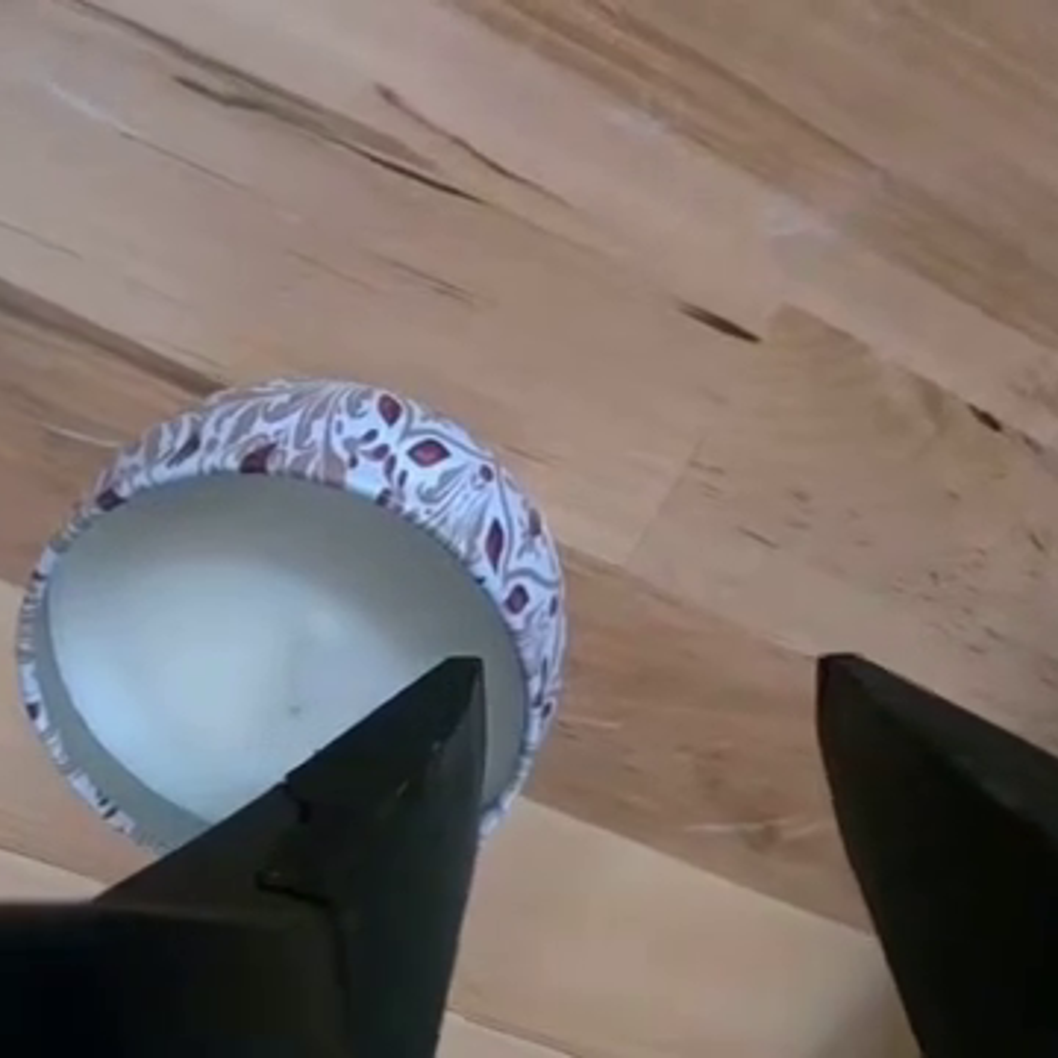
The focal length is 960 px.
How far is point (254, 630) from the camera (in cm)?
11.2
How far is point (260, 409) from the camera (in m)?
0.10
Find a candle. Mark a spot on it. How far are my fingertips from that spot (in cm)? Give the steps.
Where the fingertips would meet: at (671, 691), depth ≈ 10.9 cm
Candle: at (260, 603), depth ≈ 11.0 cm
Forward = object depth - fingertip depth = 11.0 - 10.9 = 0.1 cm
Right of the fingertips ≈ -4.7 cm
Down from the fingertips ≈ -1.0 cm
Distance = √(forward² + right² + down²) = √(0.1² + (-4.7)² + (-1.0)²) = 4.8 cm
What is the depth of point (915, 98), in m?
0.12
